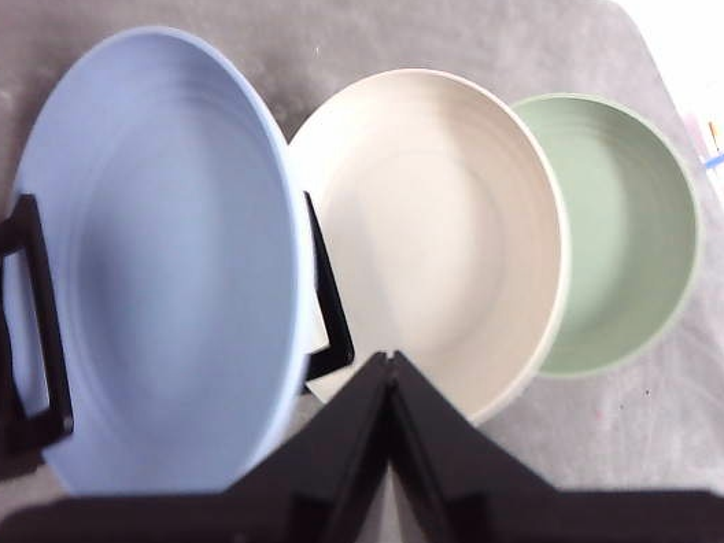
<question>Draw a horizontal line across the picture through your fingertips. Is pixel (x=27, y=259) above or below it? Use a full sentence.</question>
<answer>In the picture, pixel (x=27, y=259) is above the fingertips.</answer>
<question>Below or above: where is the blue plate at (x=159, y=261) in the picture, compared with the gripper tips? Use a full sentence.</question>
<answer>The blue plate at (x=159, y=261) appears above the gripper tips in the picture.</answer>
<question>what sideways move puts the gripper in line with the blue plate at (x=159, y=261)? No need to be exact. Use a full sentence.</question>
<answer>To line the gripper up with the blue plate at (x=159, y=261), it needs to move 0.10 meters to the left.</answer>
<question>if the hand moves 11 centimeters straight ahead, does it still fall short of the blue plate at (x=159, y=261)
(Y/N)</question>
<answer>Y</answer>
